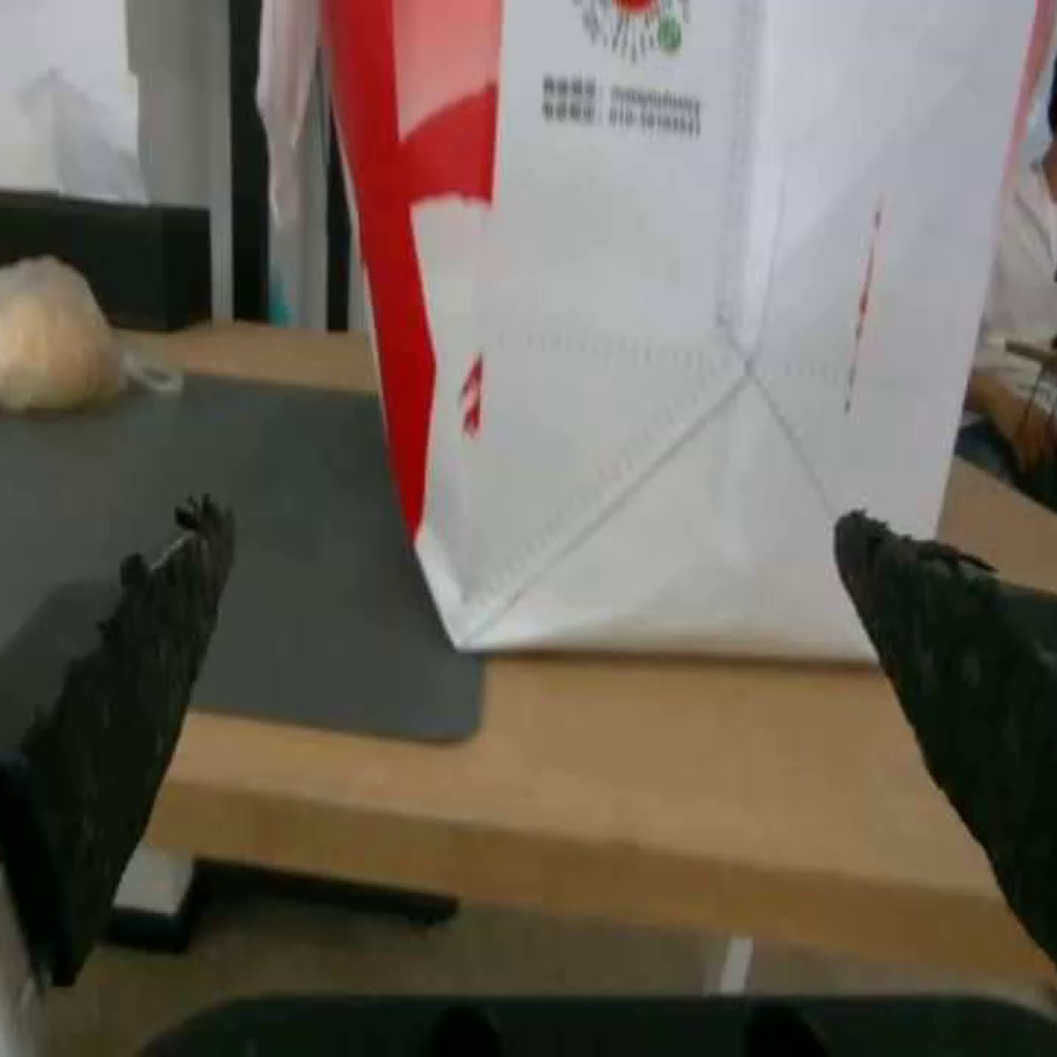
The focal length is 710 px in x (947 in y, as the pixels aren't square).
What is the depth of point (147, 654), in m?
0.097
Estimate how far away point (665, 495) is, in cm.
25.8
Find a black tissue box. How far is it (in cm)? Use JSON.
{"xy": [141, 254], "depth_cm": 72.8}
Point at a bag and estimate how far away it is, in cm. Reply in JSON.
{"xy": [678, 237], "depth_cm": 24.1}
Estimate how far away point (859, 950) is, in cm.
19.7
